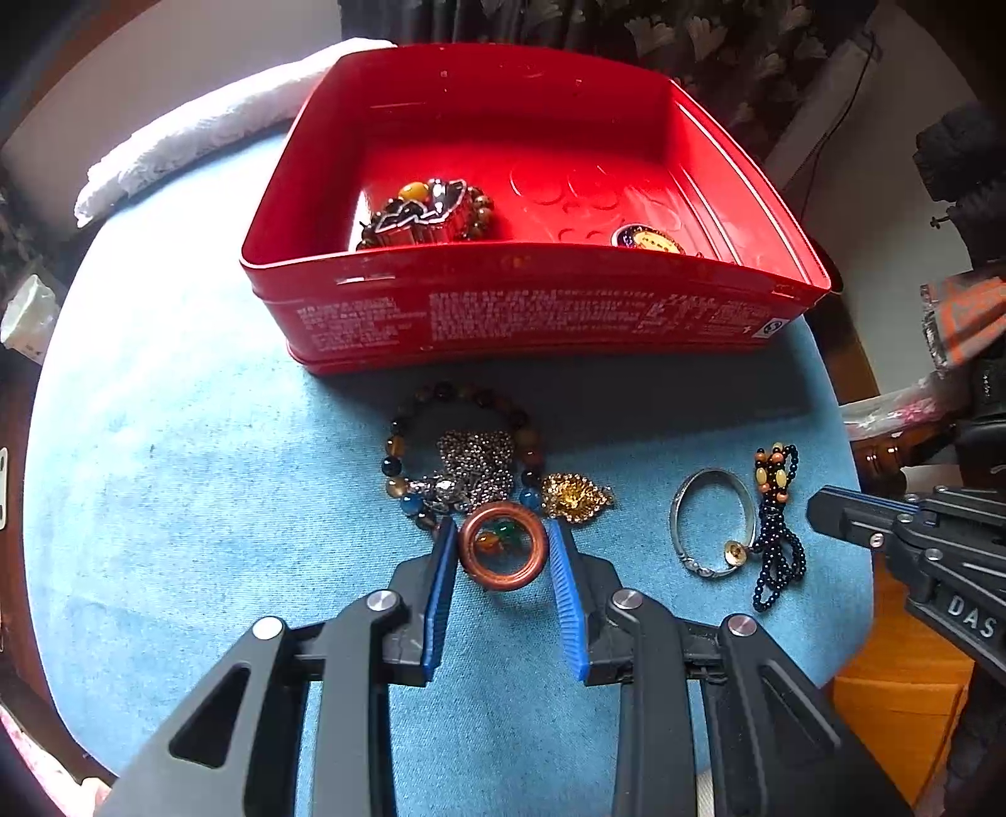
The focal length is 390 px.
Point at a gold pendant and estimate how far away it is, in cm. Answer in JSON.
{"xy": [571, 498], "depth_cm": 14.3}
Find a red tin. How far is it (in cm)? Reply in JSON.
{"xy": [581, 148], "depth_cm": 22.9}
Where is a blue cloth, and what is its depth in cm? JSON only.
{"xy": [204, 486], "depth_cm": 12.8}
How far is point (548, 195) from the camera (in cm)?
20.4
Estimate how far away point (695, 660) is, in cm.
6.2
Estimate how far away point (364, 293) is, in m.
0.106
